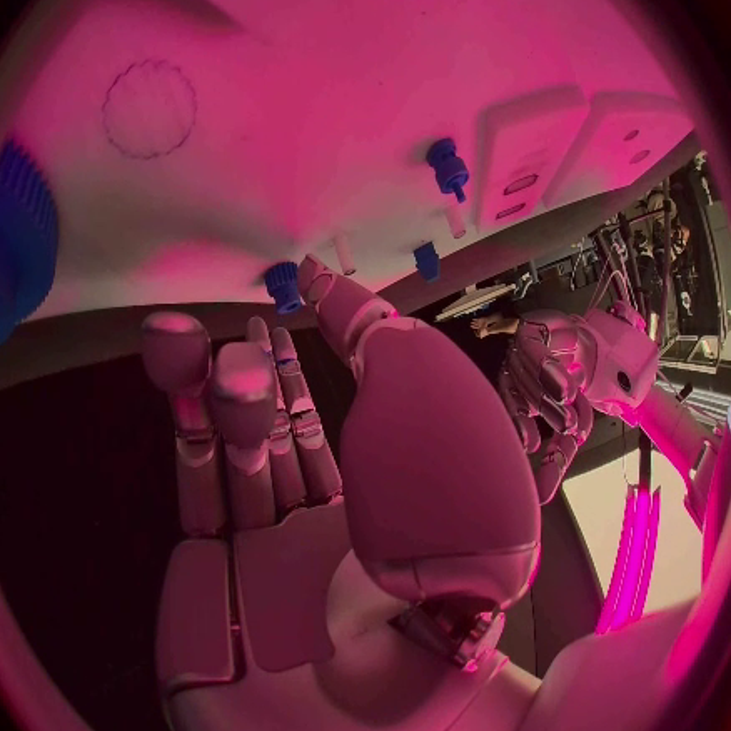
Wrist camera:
pixel (212, 226) depth from viewpoint (meters) = 0.066
pixel (221, 327) z-depth (meters) = 0.171
camera range to pixel (187, 196) (meters) = 0.049
depth at pixel (523, 184) (meters) = 0.100
pixel (426, 262) vs pixel (197, 257) nearer camera = pixel (197, 257)
pixel (316, 249) distance from lens (meters) = 0.121
